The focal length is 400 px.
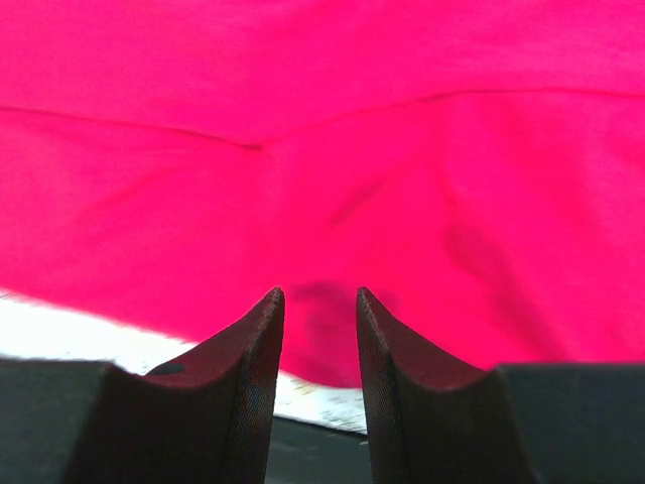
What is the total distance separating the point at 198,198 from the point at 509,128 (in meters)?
0.15

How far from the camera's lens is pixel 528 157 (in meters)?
0.17

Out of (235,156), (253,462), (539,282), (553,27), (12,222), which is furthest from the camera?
(12,222)

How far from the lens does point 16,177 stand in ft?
0.75

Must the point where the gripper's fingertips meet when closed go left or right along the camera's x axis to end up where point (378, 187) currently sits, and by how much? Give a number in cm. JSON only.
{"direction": "right", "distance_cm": 2.8}

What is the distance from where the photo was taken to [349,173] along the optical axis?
187 millimetres

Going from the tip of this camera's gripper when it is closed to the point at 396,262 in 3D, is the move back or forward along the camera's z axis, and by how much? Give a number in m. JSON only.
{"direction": "forward", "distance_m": 0.044}

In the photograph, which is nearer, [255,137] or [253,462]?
[253,462]

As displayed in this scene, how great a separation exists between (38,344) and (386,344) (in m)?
0.27

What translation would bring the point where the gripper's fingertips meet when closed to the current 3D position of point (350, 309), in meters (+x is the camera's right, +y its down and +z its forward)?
(0.015, 0.013, 0.052)

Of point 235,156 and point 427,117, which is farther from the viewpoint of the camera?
point 235,156

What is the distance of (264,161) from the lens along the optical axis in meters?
0.20

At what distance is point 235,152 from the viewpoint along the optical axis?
199 millimetres

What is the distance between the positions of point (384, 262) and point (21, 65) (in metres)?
0.22

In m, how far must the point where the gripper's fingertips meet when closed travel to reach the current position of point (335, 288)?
0.05

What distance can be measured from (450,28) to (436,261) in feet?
0.33

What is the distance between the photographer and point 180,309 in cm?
22.4

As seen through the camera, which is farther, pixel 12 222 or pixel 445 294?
pixel 12 222

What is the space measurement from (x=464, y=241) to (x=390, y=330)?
0.10 meters

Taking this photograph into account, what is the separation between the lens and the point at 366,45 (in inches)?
6.91

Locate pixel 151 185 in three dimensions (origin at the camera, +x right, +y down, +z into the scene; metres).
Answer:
(-0.090, -0.032, 0.207)

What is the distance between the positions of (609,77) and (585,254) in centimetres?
7.2

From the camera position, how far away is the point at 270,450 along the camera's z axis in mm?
232

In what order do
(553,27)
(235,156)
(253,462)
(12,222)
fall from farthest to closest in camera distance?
(12,222) > (235,156) > (553,27) > (253,462)

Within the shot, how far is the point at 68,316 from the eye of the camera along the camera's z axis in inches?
9.72

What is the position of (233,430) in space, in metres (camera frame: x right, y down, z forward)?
(-0.015, 0.031, 0.067)

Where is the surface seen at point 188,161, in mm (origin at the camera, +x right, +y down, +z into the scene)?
(-69, -43, 202)
